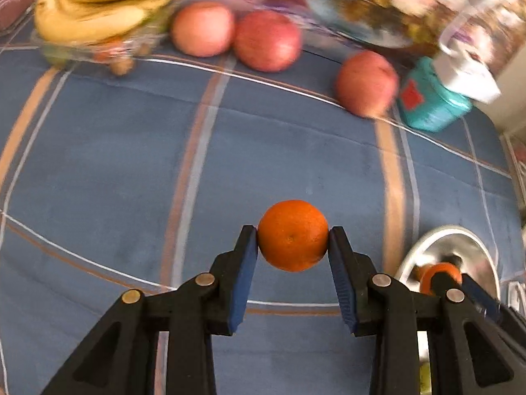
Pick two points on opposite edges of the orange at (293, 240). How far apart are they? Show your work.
True size ≈ 3.6 cm
Opposite edges: (293, 200), (293, 272)
Apparent size = 272 - 200 = 72 px
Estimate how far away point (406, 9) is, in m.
0.26
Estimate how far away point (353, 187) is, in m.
0.25
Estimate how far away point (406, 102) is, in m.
0.33
